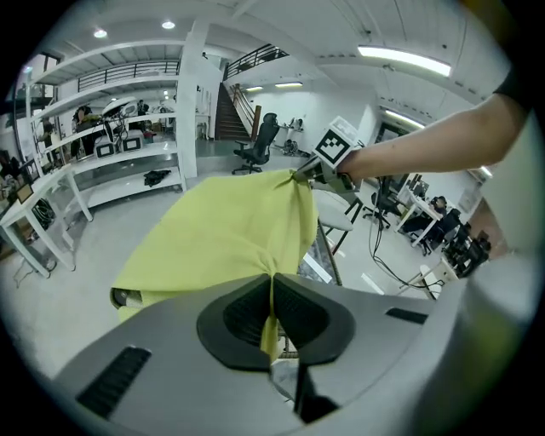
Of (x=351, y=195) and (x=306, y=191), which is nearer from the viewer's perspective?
(x=306, y=191)

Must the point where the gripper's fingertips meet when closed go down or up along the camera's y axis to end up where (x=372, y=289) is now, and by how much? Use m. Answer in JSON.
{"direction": "down", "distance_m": 0.728}

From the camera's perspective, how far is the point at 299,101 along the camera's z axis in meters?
3.468

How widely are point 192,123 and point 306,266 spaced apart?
2192 mm

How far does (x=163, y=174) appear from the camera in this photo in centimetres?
138.8

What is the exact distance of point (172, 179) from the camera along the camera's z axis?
4.803ft

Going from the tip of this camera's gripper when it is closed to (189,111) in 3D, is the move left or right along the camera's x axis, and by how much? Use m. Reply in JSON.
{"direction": "left", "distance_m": 1.125}

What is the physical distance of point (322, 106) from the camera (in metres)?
3.016

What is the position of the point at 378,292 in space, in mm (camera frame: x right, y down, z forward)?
(1129, 826, 972)

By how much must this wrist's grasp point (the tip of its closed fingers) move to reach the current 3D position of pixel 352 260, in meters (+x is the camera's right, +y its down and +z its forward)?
(0.920, 0.476, 1.153)

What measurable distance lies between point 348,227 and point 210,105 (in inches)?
172.32

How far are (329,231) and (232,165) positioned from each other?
6.992 feet

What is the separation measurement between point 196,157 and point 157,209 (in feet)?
3.896

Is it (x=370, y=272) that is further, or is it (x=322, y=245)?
(x=370, y=272)

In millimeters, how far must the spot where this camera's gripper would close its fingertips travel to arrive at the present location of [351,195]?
1244

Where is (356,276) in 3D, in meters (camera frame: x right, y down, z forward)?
(0.892, 0.652, 1.104)

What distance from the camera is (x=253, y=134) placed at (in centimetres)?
399.6

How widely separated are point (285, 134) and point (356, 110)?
2346mm

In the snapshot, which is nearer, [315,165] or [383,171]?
[383,171]

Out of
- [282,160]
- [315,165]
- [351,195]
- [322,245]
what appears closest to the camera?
[315,165]

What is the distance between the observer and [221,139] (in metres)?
3.491

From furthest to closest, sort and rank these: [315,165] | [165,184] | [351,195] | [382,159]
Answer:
[165,184], [351,195], [315,165], [382,159]

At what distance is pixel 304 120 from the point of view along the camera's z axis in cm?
358.6

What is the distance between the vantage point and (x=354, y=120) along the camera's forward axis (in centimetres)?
256.3

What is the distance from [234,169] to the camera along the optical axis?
98.45 inches

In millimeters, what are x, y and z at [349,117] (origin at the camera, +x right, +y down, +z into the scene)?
(2124, -2573, 2629)

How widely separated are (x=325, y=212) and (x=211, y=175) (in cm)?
195.3
